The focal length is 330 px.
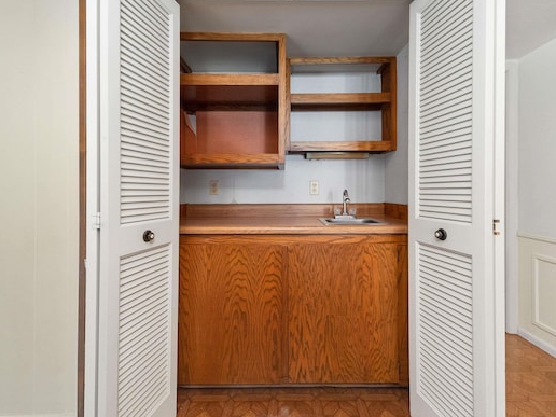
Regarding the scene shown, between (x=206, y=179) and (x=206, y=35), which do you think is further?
(x=206, y=179)

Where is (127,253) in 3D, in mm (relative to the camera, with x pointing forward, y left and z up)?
(1252, 563, -169)

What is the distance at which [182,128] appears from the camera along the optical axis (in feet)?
7.48

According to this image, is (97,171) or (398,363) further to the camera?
(398,363)

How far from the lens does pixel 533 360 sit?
208 cm

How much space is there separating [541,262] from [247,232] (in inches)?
81.0

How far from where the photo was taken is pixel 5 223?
60.7 inches

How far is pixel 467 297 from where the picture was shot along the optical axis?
123cm

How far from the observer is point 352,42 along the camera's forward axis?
82.2 inches

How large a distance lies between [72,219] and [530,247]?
2.89 m

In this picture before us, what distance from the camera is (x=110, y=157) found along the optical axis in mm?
1158

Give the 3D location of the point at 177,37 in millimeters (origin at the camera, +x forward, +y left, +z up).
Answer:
(1574, 483, 827)

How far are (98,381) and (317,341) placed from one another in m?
1.05

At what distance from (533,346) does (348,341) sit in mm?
1531

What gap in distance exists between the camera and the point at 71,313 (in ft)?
5.19

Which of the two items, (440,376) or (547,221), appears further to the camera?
(547,221)

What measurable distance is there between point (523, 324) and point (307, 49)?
2564 millimetres

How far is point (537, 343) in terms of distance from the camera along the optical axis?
2.25 meters

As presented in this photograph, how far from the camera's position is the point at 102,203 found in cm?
115

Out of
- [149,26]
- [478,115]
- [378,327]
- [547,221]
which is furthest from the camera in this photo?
[547,221]

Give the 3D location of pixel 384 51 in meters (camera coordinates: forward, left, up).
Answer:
(2.19, -0.73, 1.08)

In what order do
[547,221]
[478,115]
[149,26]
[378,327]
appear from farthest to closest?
1. [547,221]
2. [378,327]
3. [149,26]
4. [478,115]

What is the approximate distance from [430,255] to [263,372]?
42.5 inches
